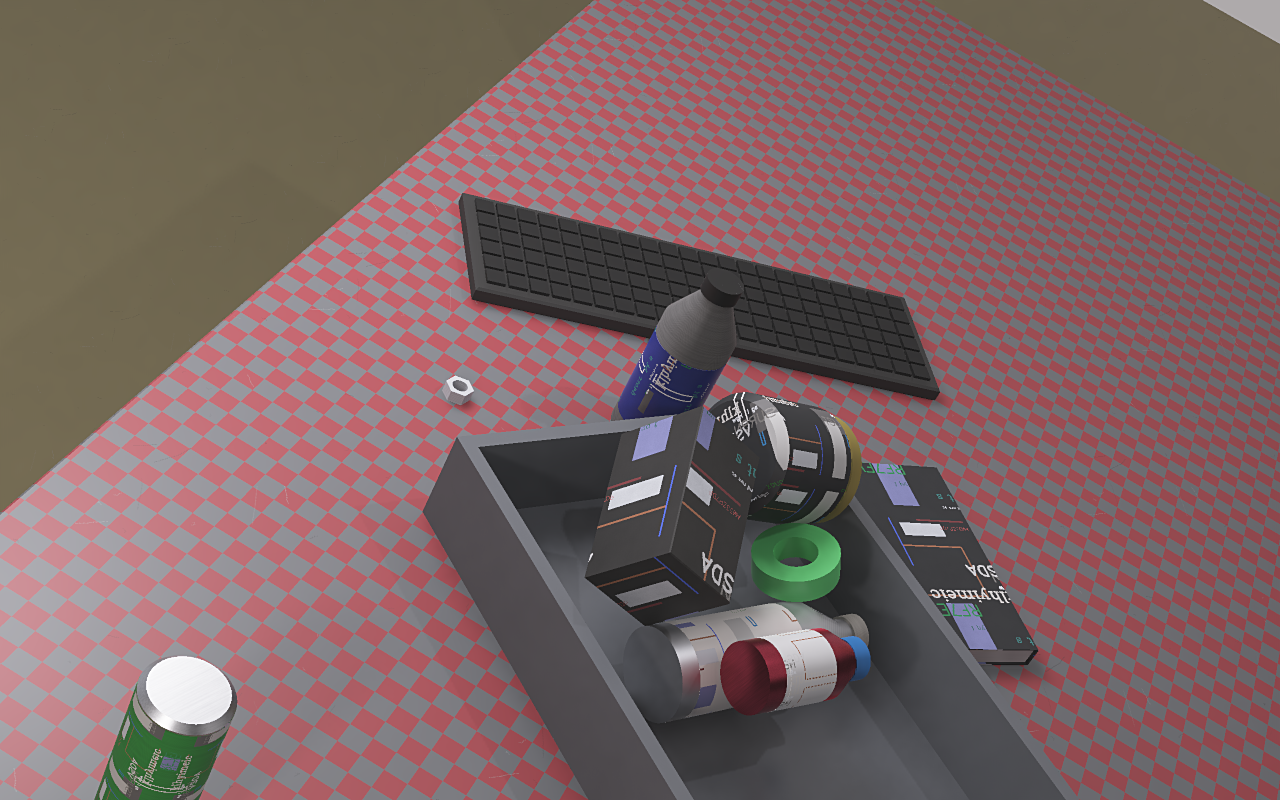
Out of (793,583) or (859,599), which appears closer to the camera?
(793,583)

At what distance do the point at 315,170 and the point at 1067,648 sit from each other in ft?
6.506

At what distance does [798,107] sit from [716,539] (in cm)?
88.3

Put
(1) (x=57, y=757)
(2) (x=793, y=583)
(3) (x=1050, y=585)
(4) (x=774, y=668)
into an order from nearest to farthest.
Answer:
(1) (x=57, y=757)
(4) (x=774, y=668)
(2) (x=793, y=583)
(3) (x=1050, y=585)

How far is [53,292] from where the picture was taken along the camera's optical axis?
2826 mm

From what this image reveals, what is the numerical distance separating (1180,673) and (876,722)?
328 millimetres

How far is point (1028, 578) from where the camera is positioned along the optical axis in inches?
64.80

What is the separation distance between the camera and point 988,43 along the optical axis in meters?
2.405

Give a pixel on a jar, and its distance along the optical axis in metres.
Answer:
(794, 457), 1.396 metres

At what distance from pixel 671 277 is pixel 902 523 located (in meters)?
0.304

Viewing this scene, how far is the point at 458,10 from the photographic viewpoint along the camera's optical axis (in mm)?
3856

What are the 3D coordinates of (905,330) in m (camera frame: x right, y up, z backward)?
(0.240, 0.063, -1.821)

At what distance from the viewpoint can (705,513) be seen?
131.3 cm

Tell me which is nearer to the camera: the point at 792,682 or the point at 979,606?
the point at 792,682

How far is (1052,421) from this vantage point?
1837 millimetres

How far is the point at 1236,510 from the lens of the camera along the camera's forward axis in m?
1.848

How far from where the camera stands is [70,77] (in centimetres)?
321.4

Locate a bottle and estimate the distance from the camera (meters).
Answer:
(791, 669), 1.307 meters

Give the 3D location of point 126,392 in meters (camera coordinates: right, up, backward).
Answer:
(-0.696, 0.010, -2.735)
